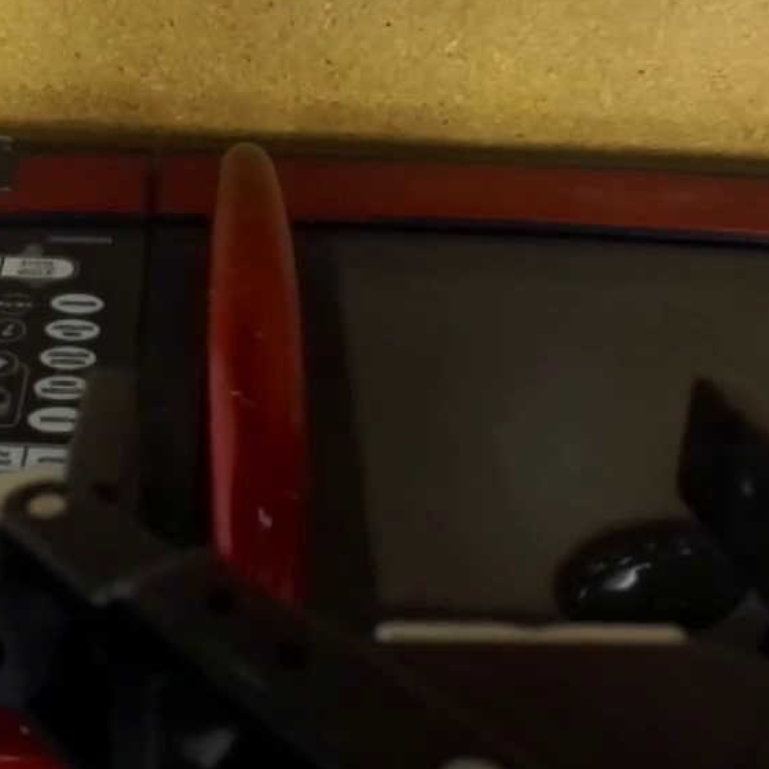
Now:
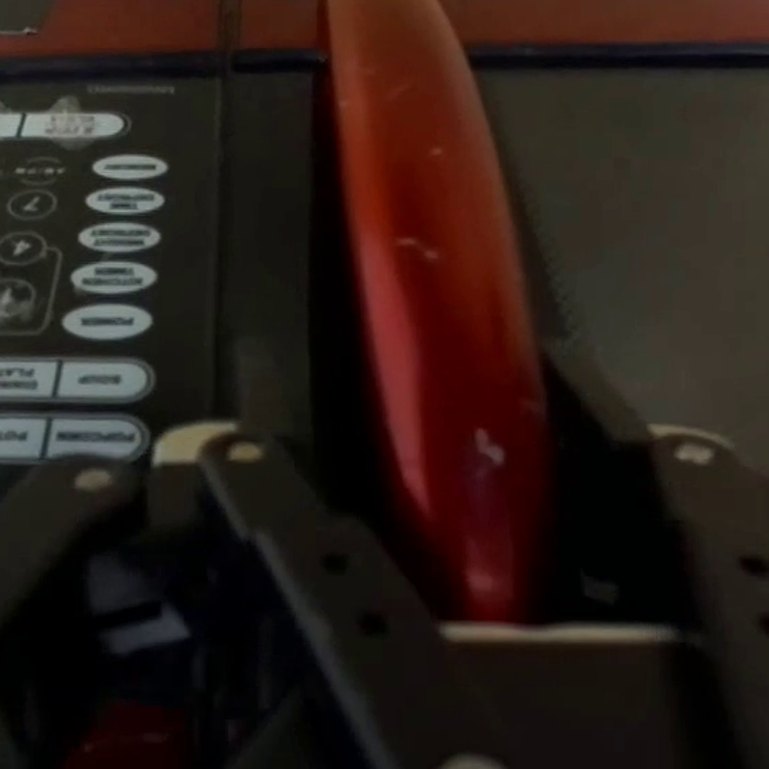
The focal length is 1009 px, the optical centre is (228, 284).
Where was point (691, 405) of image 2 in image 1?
[426, 485]
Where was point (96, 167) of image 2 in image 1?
[54, 302]
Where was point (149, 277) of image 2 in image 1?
[87, 388]
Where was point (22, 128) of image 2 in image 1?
[1, 269]
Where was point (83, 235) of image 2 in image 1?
[43, 356]
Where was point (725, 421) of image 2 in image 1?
[445, 496]
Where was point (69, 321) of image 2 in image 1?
[32, 418]
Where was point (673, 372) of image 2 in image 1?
[420, 463]
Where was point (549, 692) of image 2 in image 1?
on the gripper
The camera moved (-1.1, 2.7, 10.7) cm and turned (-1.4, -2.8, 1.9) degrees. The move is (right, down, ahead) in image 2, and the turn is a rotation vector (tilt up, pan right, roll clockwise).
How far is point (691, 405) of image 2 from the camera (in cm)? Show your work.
Same point in image 1: (426, 485)
Lens distortion: small
Corrected for the turn = (426, 485) rotated by (1.4, 2.8, -1.9) degrees = (483, 454)
Shift in x = 483 - 691 = -208 px
Pixels from centre = 483 - 228 = 255 px
Depth = (focal length · move right - pixels from centre · move ahead) / shift = (1009 · (-1.1) - 255 · 10.7) / (-208) = (-1109.9 - 2728.5) / (-208) = -3838.4 / (-208) = 18.5 cm
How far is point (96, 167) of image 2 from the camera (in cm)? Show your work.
Same point in image 1: (54, 302)
Lens distortion: small
Corrected for the turn = (54, 302) rotated by (1.4, 2.8, -1.9) degrees = (105, 282)
Shift in y = 282 - 167 = 115 px
Pixels from centre = 282 - 284 = -2 px
Depth = (focal length · move down - pixels from centre · move ahead) / shift = (1009 · 2.7 - (-2) · 10.7) / 115 = (2724.3 - (-21.4)) / 115 = 2745.7 / 115 = 23.9 cm
